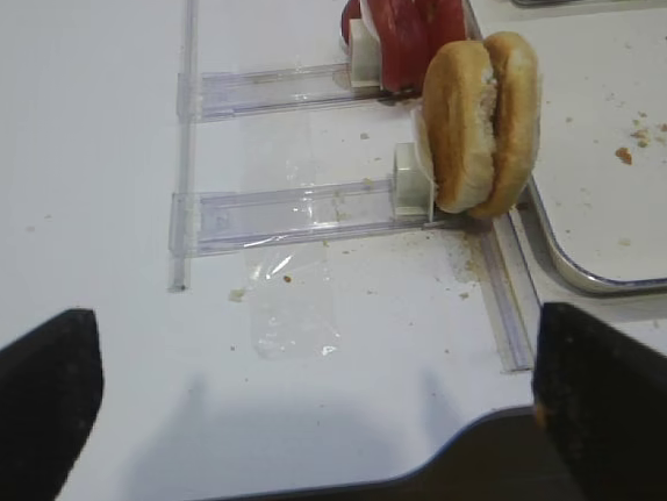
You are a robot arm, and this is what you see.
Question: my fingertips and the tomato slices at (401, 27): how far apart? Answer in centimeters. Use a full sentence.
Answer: The tomato slices at (401, 27) sits 25.7 cm from the gripper's fingertips.

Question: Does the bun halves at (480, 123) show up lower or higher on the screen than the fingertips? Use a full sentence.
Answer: In the photo, the bun halves at (480, 123) appears higher than the fingertips.

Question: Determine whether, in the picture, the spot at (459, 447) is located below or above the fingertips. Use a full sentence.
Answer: In the picture, the spot at (459, 447) is below the fingertips.

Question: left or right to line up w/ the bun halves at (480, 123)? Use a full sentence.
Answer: To bring the tool in line with the bun halves at (480, 123), nudge it right.

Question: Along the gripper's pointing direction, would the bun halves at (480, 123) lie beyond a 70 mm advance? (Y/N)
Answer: Y

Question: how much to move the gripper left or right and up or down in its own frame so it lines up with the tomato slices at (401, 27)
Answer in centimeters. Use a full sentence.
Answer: In the gripper's frame, pointing the fingers straight at the tomato slices at (401, 27) calls for a shift of 5.2 cm right and 5.0 cm up.

